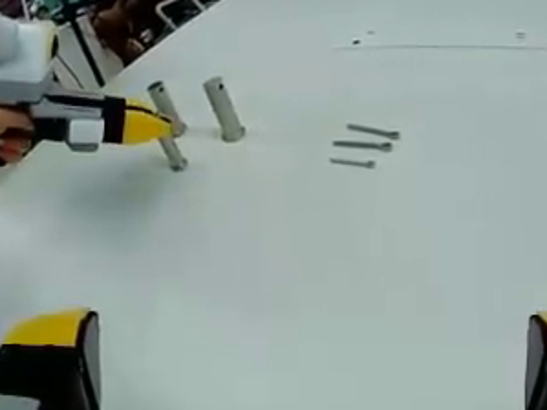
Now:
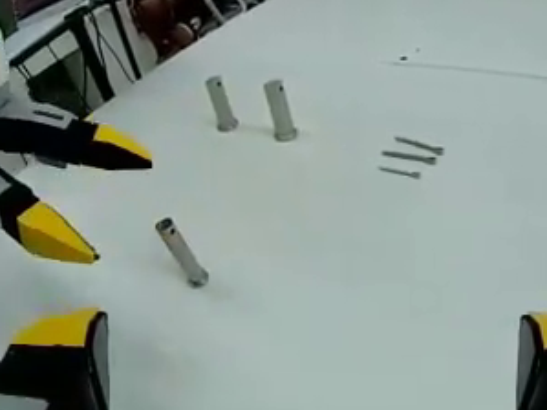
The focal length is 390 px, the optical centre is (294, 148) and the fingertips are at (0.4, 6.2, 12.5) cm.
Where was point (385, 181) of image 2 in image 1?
[339, 174]
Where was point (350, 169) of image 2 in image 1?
[301, 164]
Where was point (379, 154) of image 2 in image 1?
[331, 145]
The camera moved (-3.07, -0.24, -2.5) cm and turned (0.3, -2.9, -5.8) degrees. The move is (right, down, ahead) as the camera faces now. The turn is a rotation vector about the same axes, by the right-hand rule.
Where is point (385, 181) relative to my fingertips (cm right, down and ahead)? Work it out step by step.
Same point in image 1: (339, 174)
Lens distortion: too large to triangulate
Depth ≈ 33.2 cm
Right of the camera ≈ 8.0 cm
Down from the camera ≈ 2.9 cm
From the fingertips = (right, down, depth) - fingertips = (8.0, 2.9, 33.2) - (0.4, 6.2, 12.5) = (7.6, -3.3, 20.7) cm
Would the fingertips close on that exact spot? no
